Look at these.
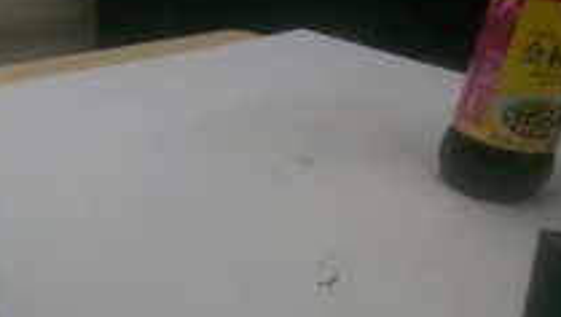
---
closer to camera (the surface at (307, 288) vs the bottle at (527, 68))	the surface at (307, 288)
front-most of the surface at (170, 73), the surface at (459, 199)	the surface at (459, 199)
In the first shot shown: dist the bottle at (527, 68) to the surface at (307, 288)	0.179 m
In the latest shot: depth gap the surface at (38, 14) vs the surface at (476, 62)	1.379 m
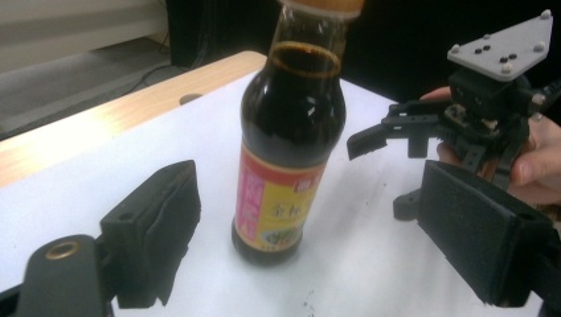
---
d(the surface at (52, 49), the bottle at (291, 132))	1.557 m
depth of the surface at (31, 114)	1.346 m
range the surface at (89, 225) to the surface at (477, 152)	0.338 m
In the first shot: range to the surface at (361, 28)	1.049 m
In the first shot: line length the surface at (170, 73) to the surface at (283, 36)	0.228 m
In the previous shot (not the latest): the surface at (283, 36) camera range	0.710 m
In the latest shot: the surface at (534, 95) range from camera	0.187 m
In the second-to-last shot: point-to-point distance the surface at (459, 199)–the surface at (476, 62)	0.080 m
